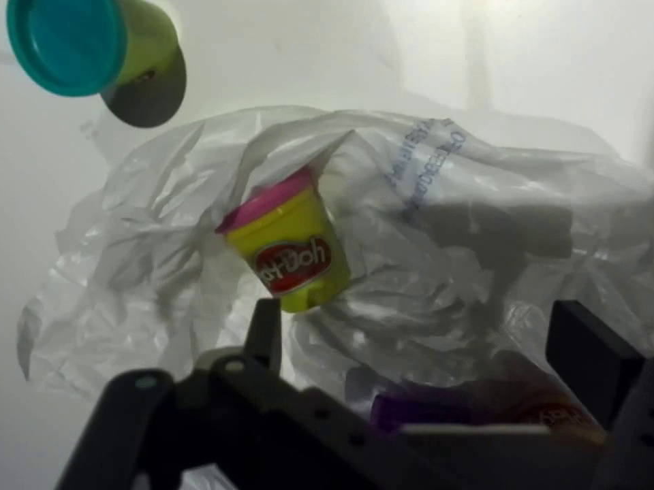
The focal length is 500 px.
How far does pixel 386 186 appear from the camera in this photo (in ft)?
0.664

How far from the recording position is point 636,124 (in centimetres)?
19.9

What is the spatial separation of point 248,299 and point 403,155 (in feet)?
0.364

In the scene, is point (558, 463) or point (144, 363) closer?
point (558, 463)

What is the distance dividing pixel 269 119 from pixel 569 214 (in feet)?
0.423

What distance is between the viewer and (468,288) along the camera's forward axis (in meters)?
0.215

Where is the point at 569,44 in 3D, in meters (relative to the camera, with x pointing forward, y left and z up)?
(0.197, -0.095, 0.079)

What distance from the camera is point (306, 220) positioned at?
0.684 ft

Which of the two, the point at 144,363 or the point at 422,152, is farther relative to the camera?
the point at 144,363

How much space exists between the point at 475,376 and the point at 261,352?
0.447 ft

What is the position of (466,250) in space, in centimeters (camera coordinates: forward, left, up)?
(20.6, -5.8, -0.2)

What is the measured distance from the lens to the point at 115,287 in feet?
0.714

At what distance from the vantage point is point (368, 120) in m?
0.214

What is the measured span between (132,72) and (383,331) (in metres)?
0.158

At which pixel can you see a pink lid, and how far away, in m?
[273,201], 0.202 m

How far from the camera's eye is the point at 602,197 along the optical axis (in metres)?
0.187

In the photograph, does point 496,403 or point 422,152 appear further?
point 496,403

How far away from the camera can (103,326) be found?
0.221 m
